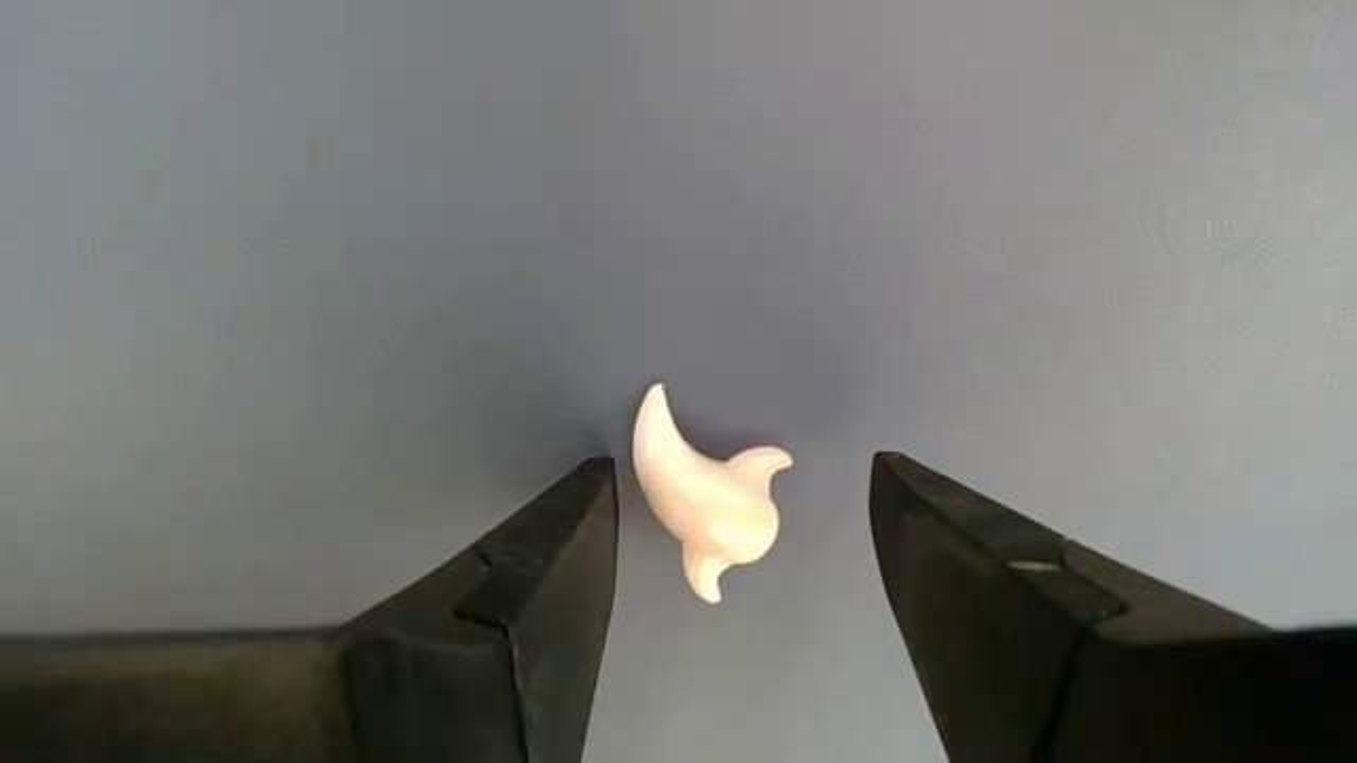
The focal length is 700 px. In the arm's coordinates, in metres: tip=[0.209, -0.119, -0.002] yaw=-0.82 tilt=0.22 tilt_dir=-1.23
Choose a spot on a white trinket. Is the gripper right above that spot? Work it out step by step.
White trinket: pixel (707, 509)
Spot straight below the gripper: (744, 498)
Error right in the picture ≈ -0.006 m
Error up in the picture ≈ -0.002 m
Picture right, in the arm's axes = (cos(yaw), sin(yaw)) = (cos(-0.82), sin(-0.82)) = (0.682, -0.731)
Picture up, in the arm's axes = (-sin(yaw), cos(yaw)) = (0.731, 0.682)
Move = error right × picture right + error up × picture up = -0.006 × (0.682, -0.731) + (-0.002) × (0.731, 0.682) = (-0.006, 0.003) m
New position = tip + move = (0.209, -0.119) + (-0.006, 0.003) = (0.203, -0.116) m
Distance to move = √((-0.006)² + 0.003²) = 0.007 m
Lined up (within 0.02 m)? 0.007 < 0.02, so yes
